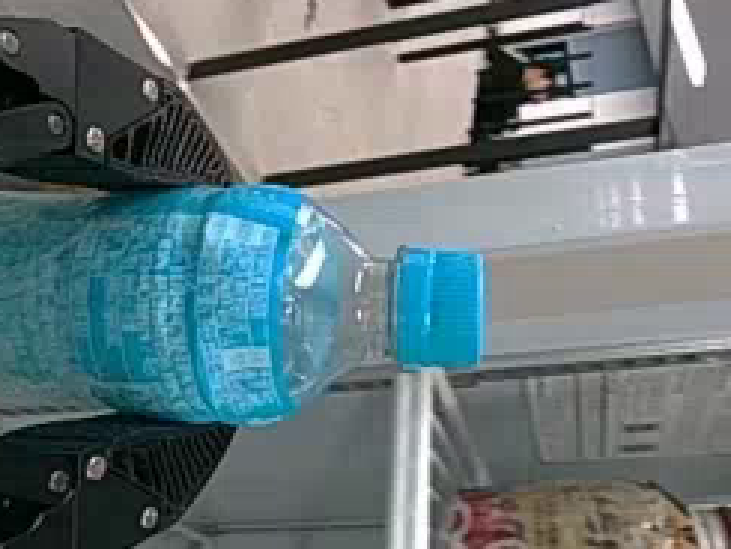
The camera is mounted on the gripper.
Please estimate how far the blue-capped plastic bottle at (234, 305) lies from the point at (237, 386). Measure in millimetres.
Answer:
19 millimetres
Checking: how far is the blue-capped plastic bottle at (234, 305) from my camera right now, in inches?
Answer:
5.8 inches
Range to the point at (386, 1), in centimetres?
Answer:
266.3 centimetres
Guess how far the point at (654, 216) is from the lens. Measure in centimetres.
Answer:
22.2 centimetres
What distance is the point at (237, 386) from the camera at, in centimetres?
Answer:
15.1 centimetres
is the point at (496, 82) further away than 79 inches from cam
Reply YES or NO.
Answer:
YES
